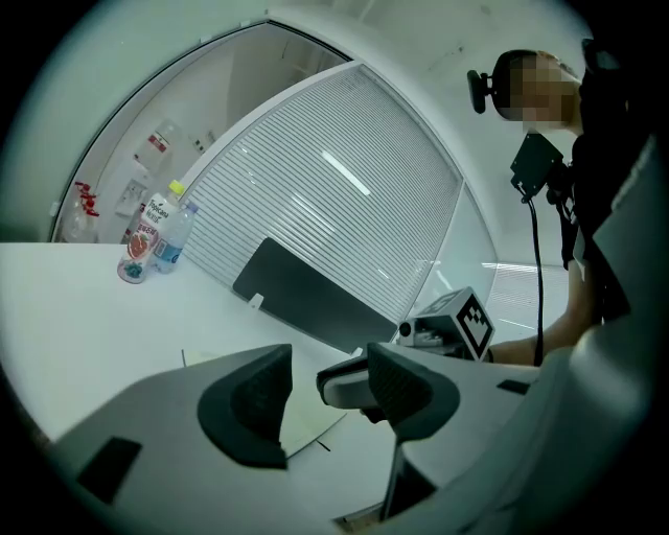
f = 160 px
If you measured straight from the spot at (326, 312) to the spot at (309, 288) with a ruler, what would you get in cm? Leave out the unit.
12.7
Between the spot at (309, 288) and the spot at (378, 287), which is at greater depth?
spot at (378, 287)
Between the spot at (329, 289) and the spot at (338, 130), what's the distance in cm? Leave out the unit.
77.0
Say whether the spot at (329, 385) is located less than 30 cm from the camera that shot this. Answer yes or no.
yes
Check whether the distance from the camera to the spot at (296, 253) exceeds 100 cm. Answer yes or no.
no
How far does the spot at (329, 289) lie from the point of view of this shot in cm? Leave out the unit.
63.0
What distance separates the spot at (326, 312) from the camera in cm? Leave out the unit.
63.3
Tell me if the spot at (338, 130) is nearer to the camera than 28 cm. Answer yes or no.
no
